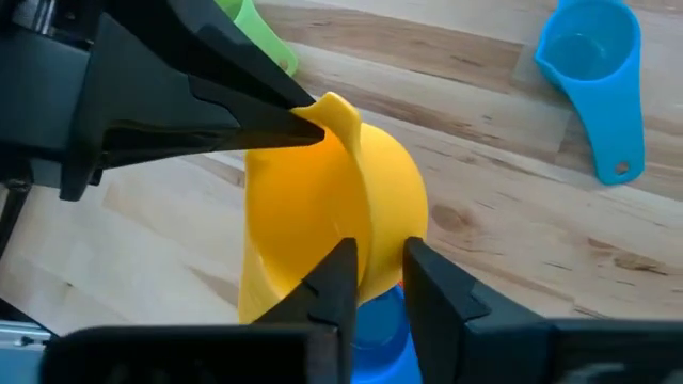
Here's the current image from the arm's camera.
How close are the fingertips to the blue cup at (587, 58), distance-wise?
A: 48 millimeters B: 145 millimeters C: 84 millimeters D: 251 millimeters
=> D
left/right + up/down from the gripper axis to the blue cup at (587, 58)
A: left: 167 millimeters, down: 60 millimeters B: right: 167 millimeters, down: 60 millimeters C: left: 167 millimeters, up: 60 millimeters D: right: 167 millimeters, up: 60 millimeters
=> D
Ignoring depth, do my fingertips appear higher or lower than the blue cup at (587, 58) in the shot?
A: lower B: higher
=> A
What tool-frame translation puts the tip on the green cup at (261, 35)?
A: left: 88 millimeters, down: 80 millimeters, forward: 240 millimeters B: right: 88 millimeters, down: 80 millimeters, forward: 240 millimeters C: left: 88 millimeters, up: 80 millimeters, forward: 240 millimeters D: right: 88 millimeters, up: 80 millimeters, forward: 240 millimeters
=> C
